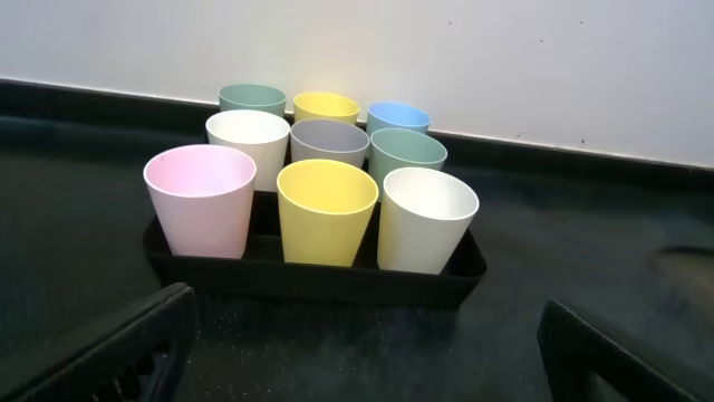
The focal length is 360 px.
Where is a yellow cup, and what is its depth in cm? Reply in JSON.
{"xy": [328, 191], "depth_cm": 30.2}
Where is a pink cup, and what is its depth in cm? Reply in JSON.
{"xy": [199, 176], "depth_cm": 28.4}
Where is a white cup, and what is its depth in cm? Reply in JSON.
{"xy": [430, 201], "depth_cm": 31.2}
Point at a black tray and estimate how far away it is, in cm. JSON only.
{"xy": [257, 275], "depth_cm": 26.1}
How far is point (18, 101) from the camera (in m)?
0.458
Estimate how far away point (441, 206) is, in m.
0.309
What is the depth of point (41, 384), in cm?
5.2
